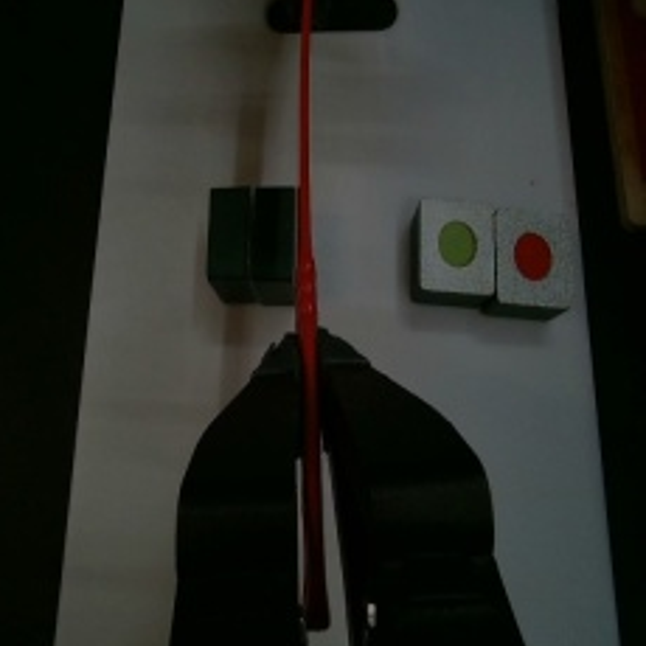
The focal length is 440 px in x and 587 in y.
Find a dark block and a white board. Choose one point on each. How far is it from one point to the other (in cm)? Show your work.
Dark block: at (231, 209), depth ~ 19.0 cm
White board: at (462, 96), depth ~ 22.6 cm
Difference across the image ~ 12.4 cm
Depth difference = 22.6 - 19.0 = 3.6 cm
Total distance = sqrt(difference across the image**2 + depth difference**2) = sqrt(12.4**2 + 3.6**2) = 12.9 cm
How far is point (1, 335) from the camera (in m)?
0.220
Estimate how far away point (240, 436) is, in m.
0.086
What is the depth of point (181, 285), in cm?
21.9
